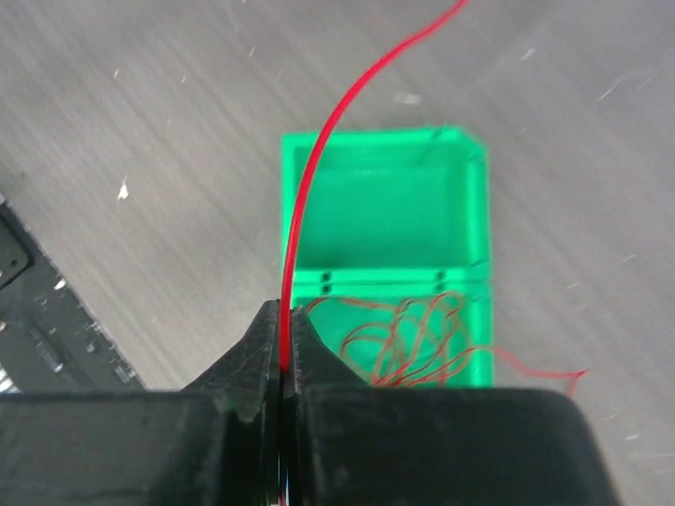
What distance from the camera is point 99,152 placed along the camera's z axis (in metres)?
0.435

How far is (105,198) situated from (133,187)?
30 mm

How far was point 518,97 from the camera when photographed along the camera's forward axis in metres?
0.456

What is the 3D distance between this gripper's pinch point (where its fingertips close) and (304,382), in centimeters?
6.7

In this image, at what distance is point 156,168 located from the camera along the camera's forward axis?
0.437 m

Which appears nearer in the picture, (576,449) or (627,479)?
(576,449)

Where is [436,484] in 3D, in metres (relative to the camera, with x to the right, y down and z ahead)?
(0.007, 0.016, 0.031)

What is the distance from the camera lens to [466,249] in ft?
1.340

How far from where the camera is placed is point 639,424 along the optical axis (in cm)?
44.6

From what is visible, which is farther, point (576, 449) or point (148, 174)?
point (148, 174)

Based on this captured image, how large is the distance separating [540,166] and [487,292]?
0.463 ft

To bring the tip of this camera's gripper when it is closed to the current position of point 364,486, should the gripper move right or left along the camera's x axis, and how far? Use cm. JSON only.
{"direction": "right", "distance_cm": 2.0}

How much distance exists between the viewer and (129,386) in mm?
425

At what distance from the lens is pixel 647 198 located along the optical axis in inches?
17.97

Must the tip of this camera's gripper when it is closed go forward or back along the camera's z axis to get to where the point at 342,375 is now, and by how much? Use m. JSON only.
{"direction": "back", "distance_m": 0.060}

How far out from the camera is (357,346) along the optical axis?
0.432 metres

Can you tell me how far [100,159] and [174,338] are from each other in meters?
0.194

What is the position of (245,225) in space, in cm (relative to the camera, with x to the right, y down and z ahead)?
(-9.0, -2.7, 43.8)

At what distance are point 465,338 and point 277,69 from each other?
311 mm

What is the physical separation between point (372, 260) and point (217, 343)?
0.169 meters

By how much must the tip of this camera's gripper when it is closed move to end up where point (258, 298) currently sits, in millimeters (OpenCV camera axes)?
(-59, 24, 287)

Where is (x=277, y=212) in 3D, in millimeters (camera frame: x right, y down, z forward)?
(-59, -39, 440)

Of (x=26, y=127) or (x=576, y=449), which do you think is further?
(x=26, y=127)

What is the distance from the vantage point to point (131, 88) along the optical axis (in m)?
0.440

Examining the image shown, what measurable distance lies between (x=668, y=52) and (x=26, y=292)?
0.664 m
